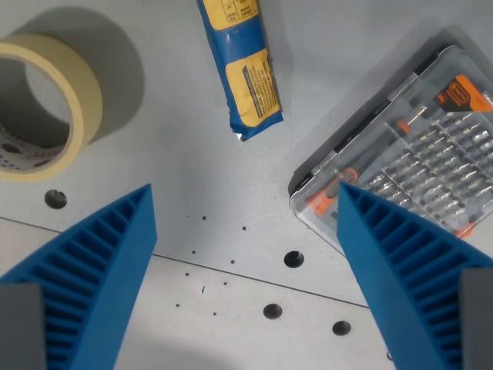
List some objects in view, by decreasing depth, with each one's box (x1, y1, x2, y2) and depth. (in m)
1. clear plastic screwdriver set: [290, 46, 493, 251], 0.359 m
2. masking tape roll: [0, 35, 102, 181], 0.337 m
3. blue yellow snack wrapper: [197, 0, 283, 141], 0.308 m

